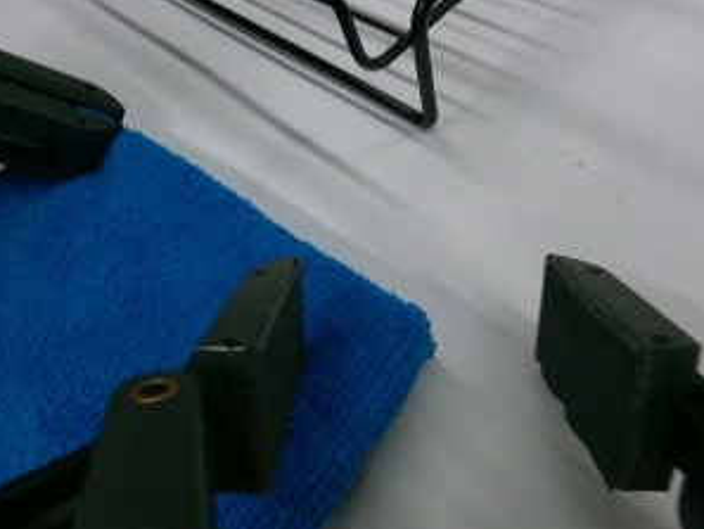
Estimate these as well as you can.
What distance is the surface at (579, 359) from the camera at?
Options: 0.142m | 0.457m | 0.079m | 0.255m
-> 0.079m
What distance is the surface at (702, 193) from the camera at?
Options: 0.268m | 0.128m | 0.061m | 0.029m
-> 0.128m
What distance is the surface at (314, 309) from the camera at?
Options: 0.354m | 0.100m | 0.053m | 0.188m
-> 0.100m
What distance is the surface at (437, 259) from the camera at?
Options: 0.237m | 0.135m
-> 0.135m
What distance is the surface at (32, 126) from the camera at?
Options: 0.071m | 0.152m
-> 0.152m
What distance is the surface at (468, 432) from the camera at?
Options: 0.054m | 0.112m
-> 0.112m
